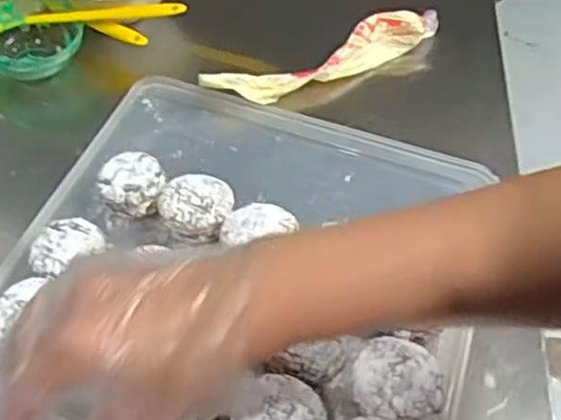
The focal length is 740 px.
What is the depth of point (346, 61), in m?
0.608
